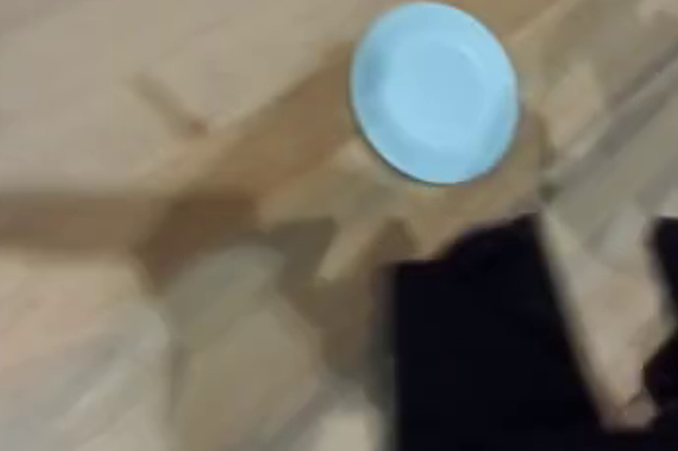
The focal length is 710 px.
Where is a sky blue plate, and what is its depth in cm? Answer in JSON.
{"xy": [432, 69], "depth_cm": 43.9}
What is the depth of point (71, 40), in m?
0.35
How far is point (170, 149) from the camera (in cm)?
36.6
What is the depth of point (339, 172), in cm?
40.6
